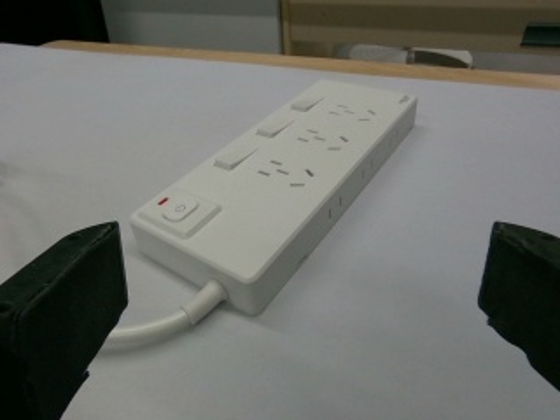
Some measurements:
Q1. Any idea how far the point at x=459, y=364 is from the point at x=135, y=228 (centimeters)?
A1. 16.4

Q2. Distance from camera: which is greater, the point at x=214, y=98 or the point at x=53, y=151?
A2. point at x=214, y=98

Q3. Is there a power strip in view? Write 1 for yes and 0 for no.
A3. 1

